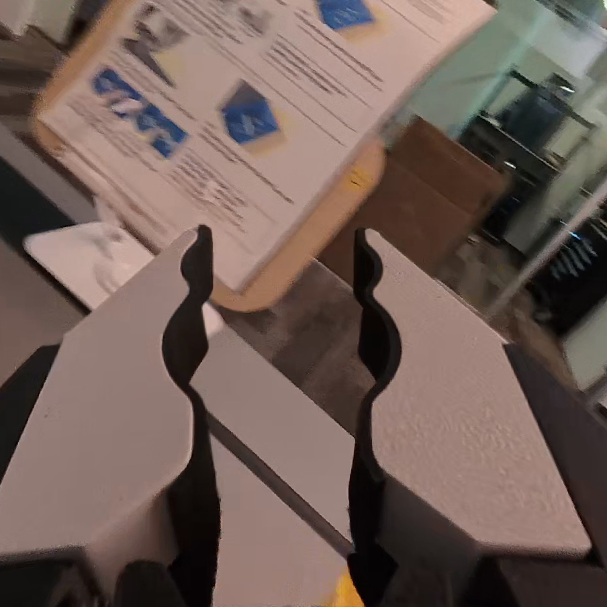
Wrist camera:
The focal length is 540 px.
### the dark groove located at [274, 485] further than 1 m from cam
nope

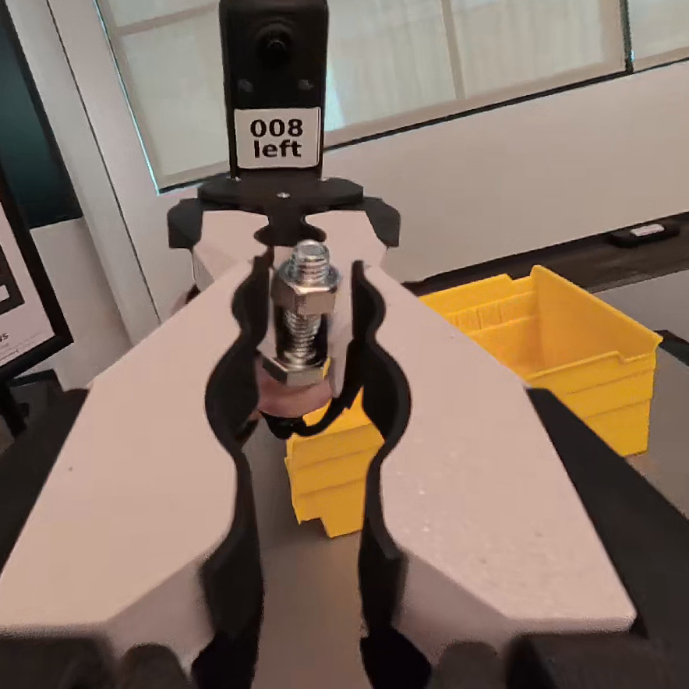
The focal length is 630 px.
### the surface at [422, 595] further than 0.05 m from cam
yep

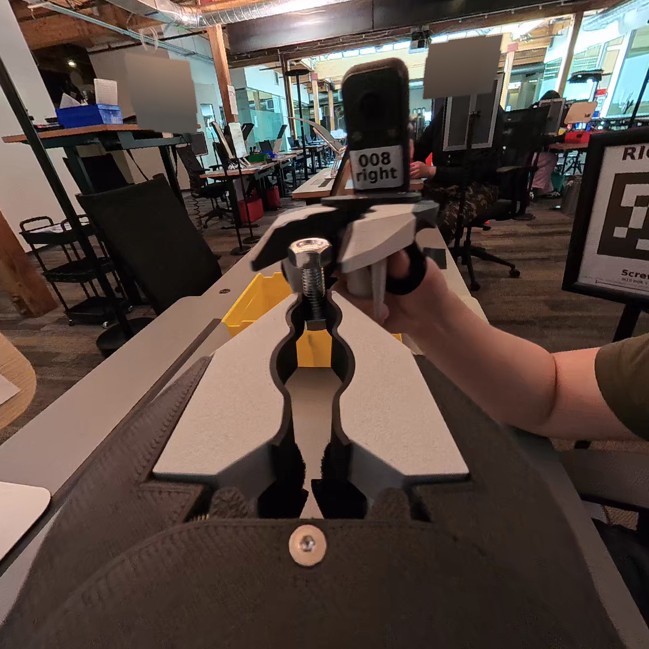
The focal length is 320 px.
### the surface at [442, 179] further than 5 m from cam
nope

